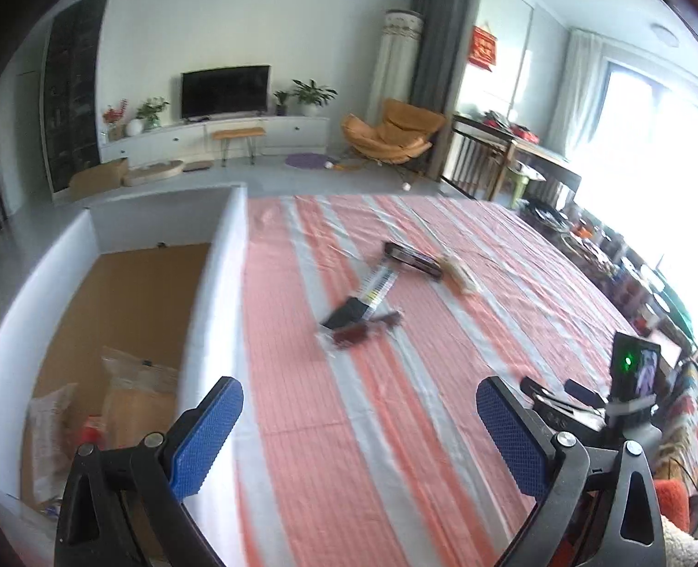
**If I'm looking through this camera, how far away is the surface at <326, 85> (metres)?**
It's 2.323 metres away.

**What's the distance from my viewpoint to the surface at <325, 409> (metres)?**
It's 0.250 metres away.

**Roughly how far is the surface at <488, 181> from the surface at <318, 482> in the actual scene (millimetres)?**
Straight line: 2274 millimetres.

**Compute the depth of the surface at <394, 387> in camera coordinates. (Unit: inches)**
10.9 inches, roughly.

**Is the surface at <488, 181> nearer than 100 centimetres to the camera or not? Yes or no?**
No.

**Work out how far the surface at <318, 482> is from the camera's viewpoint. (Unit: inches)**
Its depth is about 7.6 inches.

